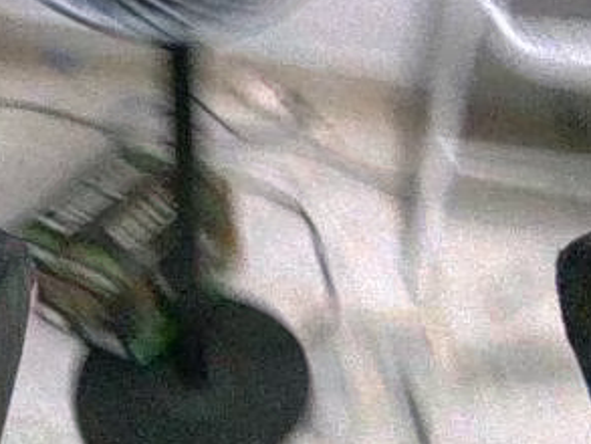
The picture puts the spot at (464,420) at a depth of 38.8 inches.
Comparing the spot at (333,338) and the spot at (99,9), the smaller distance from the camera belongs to the spot at (99,9).
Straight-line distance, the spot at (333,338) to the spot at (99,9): 24.4 inches.
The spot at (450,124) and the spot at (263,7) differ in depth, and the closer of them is the spot at (263,7).
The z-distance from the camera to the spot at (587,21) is 36.8 inches.
